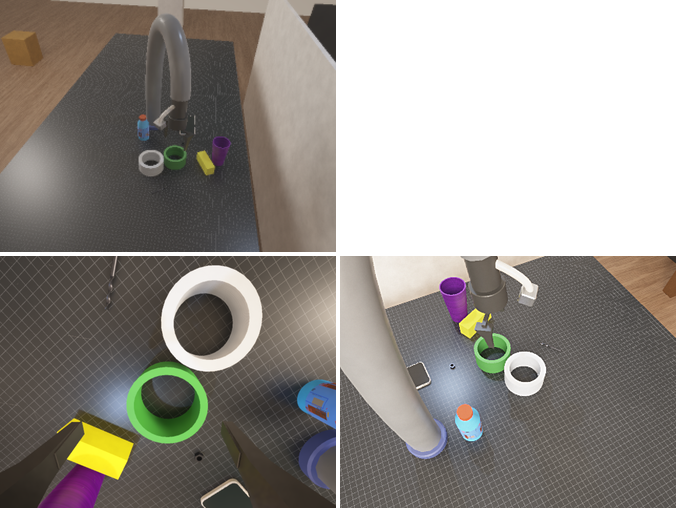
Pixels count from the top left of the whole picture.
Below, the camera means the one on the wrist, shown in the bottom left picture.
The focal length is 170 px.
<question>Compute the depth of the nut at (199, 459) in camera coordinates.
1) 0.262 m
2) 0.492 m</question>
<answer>1) 0.262 m</answer>
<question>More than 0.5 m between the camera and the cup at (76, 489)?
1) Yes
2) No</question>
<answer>2) No</answer>
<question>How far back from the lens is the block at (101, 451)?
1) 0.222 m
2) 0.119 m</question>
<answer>1) 0.222 m</answer>
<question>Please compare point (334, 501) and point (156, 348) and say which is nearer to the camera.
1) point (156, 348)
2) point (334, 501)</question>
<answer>1) point (156, 348)</answer>
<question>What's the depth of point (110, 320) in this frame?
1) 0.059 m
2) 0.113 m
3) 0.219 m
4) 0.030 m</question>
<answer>3) 0.219 m</answer>
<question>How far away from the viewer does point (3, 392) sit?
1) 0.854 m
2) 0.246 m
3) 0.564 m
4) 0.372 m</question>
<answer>2) 0.246 m</answer>
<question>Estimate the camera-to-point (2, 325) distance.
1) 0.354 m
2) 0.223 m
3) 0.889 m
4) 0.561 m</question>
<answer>2) 0.223 m</answer>
